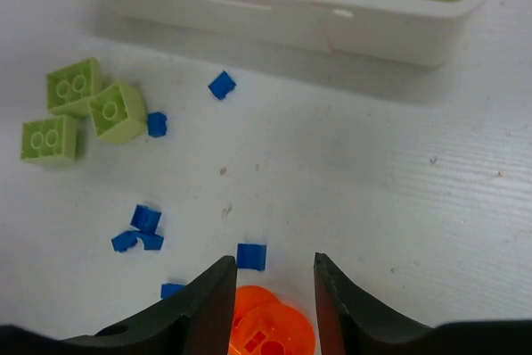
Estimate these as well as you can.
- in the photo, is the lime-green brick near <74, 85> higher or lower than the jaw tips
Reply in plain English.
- The lime-green brick near <74, 85> is higher in the photo.
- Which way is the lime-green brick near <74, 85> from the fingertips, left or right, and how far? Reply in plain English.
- Centering the tool tip on the lime-green brick near <74, 85> calls for a sideways translation of 15.3 centimetres left.
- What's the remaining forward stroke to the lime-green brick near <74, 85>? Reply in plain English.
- To be level with the lime-green brick near <74, 85>, the gripper must still advance 16.3 centimetres.
